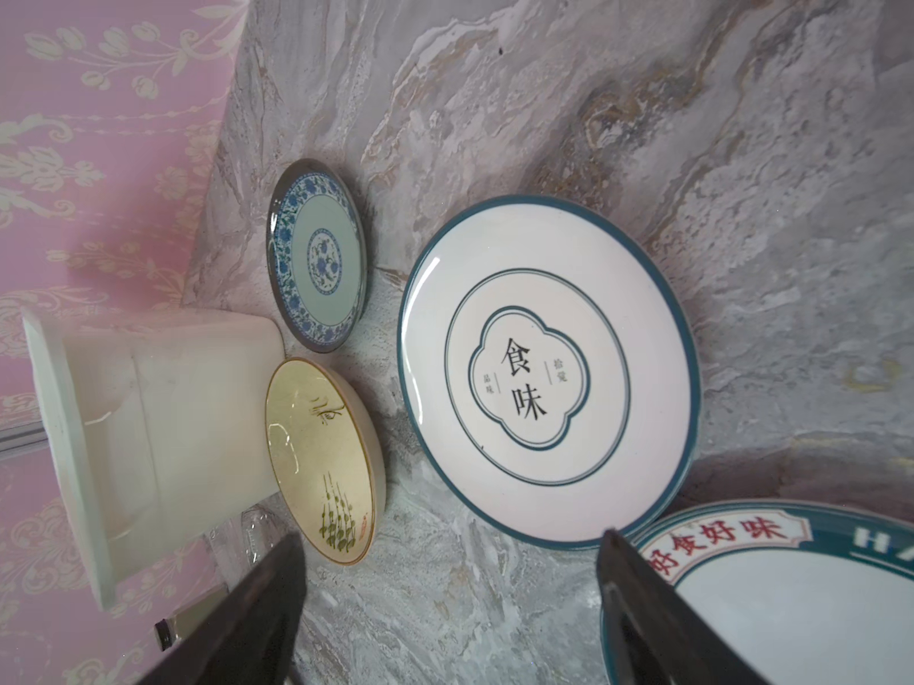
- Tell me the end-effector-frame translation to the white dark-rimmed plate at (x=839, y=595). Measure in meters. Leave out the unit. Count right and up and forward as positive.
= [0.150, -0.061, 0.025]
- In the direction the gripper is pointing, how far off is the pale yellow plate at (x=321, y=434) in meters? Leave out the unit.
= 0.240
- Compared with the jaws, is the pale yellow plate at (x=321, y=434) on the left or the right?
= left
